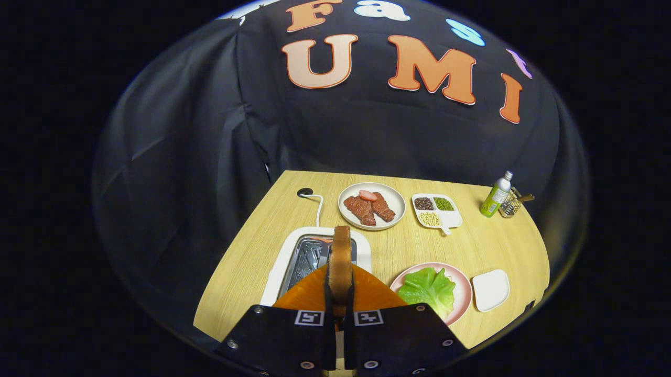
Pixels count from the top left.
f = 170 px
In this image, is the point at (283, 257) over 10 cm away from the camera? Yes
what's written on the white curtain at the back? The curtain is black, not white, and the letters on it read "Fast UMI".
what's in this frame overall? A gripper over a light wood table set with plates of food, a divided dish, a bottle and a white-rimmed appliance, with a black curtain and large letters behind.
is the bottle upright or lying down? upright
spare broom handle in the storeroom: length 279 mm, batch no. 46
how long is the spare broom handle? The spare broom handle is 279 mm long.
